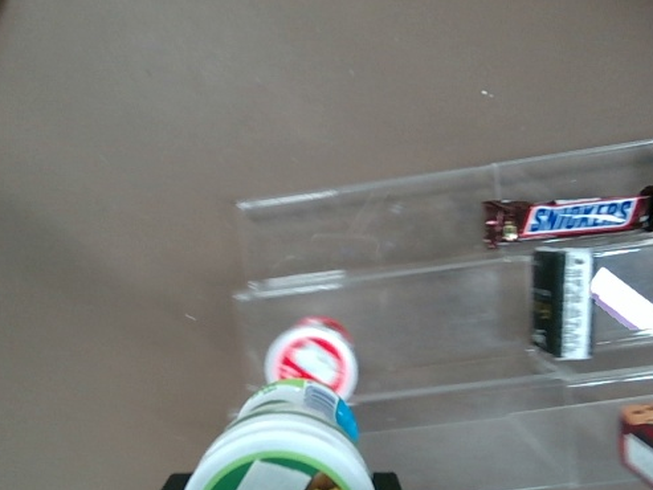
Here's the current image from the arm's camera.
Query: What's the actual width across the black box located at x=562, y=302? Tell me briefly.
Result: I'd say 3.9cm.
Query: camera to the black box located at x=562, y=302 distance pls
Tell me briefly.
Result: Maybe 34.0cm.
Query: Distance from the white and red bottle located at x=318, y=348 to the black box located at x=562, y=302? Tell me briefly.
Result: It comes to 16.7cm.
